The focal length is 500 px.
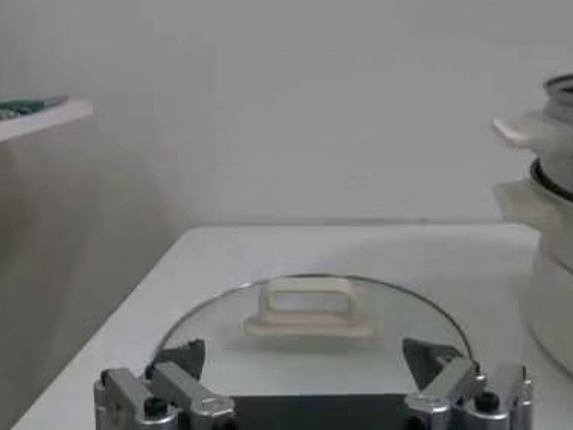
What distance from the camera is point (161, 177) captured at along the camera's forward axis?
782mm

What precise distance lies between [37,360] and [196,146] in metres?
0.56

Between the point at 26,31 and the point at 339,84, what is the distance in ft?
1.54

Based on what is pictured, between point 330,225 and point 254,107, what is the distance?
0.21m

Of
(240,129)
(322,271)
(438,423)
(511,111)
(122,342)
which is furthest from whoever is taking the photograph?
(240,129)

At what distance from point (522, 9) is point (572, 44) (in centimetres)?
7.8

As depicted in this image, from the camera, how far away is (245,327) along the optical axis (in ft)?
1.48

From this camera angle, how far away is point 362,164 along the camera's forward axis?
28.59 inches

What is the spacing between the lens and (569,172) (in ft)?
1.18

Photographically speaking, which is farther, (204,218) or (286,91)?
(204,218)

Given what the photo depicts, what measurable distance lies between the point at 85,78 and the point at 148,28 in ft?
0.42

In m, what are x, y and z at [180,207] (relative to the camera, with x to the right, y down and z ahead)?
(-0.170, -0.012, 0.795)

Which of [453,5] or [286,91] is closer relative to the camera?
[453,5]

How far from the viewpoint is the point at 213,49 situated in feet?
2.31

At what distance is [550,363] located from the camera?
0.42 meters

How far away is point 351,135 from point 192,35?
264 millimetres

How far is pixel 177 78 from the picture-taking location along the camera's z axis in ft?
2.38

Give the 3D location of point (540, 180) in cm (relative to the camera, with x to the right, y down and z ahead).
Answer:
(20.4, -2.8, 40.3)

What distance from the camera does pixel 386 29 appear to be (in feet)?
2.16

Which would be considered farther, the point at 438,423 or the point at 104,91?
the point at 104,91

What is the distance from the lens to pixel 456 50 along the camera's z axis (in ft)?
2.15

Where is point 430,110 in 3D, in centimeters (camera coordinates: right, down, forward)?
(19.6, -14.2, 68.5)

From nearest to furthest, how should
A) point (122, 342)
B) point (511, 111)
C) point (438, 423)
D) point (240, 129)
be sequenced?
point (438, 423) < point (122, 342) < point (511, 111) < point (240, 129)
